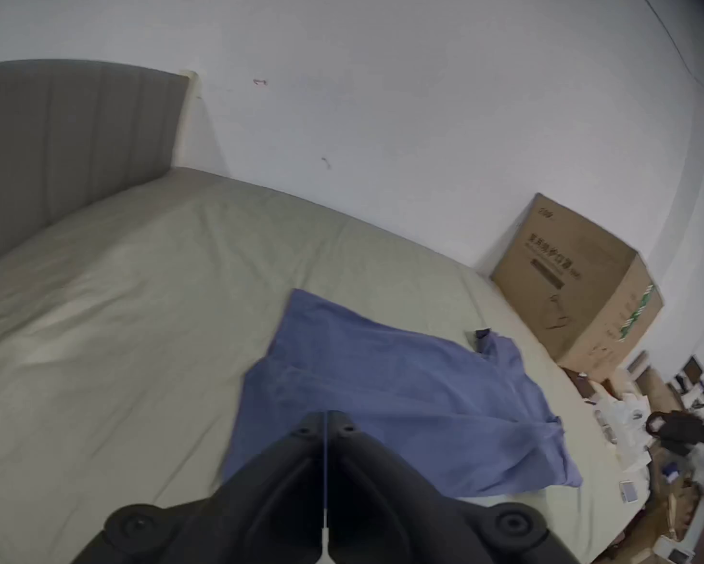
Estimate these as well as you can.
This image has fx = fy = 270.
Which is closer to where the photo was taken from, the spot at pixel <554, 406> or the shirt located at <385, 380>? The shirt located at <385, 380>, it seems.
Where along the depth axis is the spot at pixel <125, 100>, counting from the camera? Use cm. About 42.9 centimeters.
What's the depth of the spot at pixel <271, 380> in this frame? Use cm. It's 31.0 centimeters away.
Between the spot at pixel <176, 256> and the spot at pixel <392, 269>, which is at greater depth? The spot at pixel <392, 269> is deeper.
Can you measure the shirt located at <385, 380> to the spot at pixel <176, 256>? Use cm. Around 42.0 centimeters, point to point.
